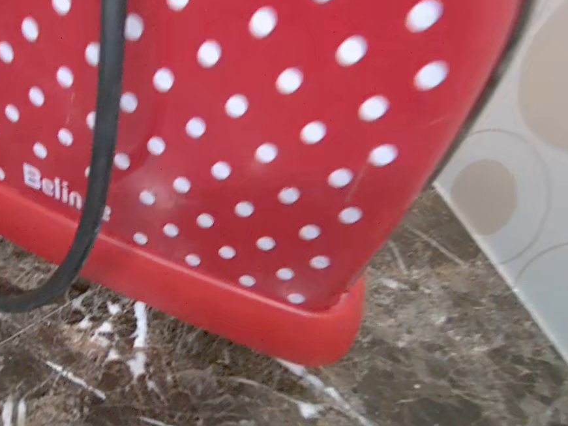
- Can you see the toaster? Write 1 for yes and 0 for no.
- 1
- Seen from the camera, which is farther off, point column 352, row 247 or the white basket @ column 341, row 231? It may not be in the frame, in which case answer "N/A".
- N/A
